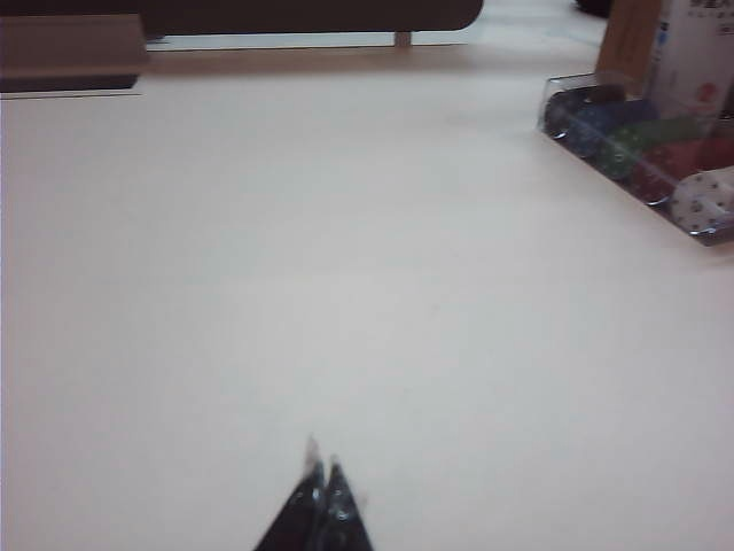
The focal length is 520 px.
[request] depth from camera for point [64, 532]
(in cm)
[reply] The depth is 19.7 cm.
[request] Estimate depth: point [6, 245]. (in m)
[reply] Maybe 0.342 m.
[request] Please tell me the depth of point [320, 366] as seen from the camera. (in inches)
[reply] About 10.4 in from the camera.
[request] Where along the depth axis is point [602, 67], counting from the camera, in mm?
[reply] Roughly 608 mm from the viewpoint.
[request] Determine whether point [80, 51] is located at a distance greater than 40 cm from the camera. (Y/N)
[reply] Y
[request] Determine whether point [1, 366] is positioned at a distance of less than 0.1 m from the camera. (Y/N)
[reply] N
